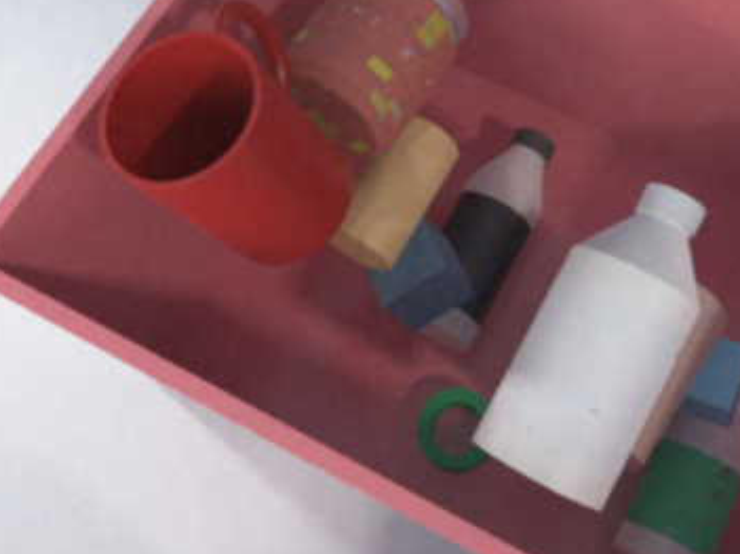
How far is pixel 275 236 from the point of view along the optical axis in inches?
16.68

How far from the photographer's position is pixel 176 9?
0.45 metres

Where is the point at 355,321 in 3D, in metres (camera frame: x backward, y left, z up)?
(-0.606, 0.009, -0.029)

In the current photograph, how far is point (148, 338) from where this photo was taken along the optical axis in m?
0.58

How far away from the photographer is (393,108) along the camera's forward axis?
45.9 cm

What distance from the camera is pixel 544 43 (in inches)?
22.04

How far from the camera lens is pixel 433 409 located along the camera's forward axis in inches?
22.07

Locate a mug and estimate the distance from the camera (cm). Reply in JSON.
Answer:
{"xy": [201, 119], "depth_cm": 44.0}

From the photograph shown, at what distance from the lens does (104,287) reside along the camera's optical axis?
50.9cm

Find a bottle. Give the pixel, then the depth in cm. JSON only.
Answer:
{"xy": [492, 230], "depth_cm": 55.7}

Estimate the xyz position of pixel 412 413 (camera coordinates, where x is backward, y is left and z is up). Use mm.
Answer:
(-581, -27, -86)

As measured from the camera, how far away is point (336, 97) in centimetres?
45.3
